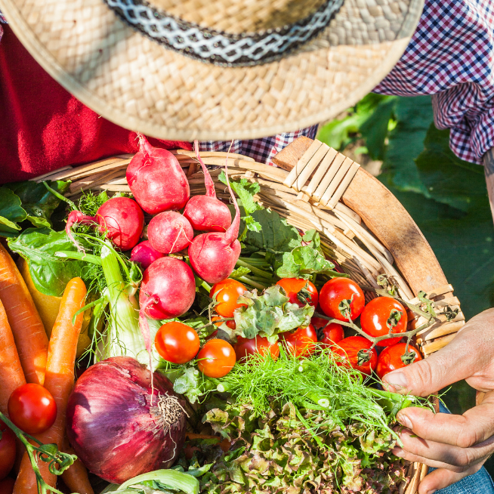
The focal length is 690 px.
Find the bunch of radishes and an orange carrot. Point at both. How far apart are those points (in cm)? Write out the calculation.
Bunch of radishes: pixel (169, 231), depth ≈ 53.7 cm
Orange carrot: pixel (58, 391), depth ≈ 52.0 cm
Gap across the image ≈ 14.5 cm
Depth gap = 53.7 − 52.0 = 1.7 cm
Straight-line distance = √(gap across the image² + depth gap²) = √(14.5² + 1.7²) = 14.6 cm
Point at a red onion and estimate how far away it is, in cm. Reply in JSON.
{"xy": [125, 420], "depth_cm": 48.4}
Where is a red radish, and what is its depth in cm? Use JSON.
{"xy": [217, 248], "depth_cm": 52.9}
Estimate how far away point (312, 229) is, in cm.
58.1
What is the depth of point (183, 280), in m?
0.531
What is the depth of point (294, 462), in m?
0.486
